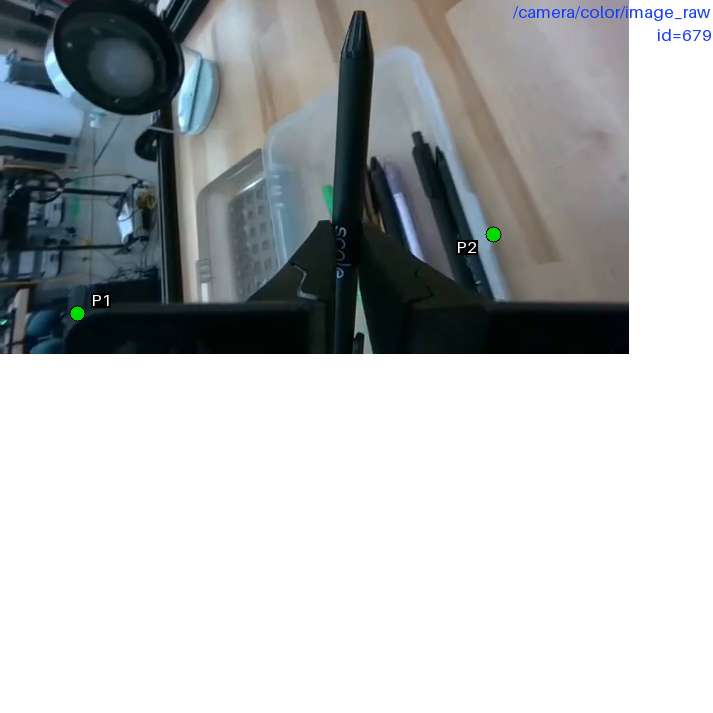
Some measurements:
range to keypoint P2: 16.6 cm
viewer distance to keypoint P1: 208.0 cm
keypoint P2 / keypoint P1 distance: 268.6 cm
